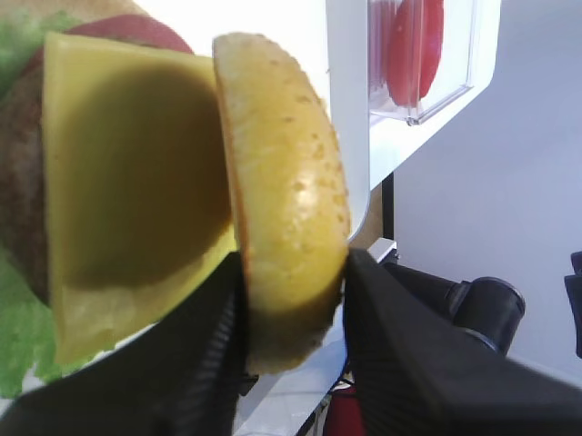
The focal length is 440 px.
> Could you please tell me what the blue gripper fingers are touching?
The gripper fingers are actually black, and they are at a golden-orange, bun-like piece.
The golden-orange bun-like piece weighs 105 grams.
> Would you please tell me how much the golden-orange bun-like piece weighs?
The golden-orange bun-like piece weighs 105 grams.
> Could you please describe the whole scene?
A black gripper is at a golden-orange, bun-like piece in the middle of the view. To its left are a flat yellow piece, a dark reddish-brown round piece and something green, looking like parts of a burger. On the right are white surfaces, a red item by a clear-edged holder and some black objects.
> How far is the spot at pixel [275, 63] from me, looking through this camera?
10.2 centimeters
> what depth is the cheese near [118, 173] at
12.5 centimeters
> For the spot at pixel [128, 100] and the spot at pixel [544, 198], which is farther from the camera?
the spot at pixel [544, 198]
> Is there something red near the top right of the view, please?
Yes, there is.
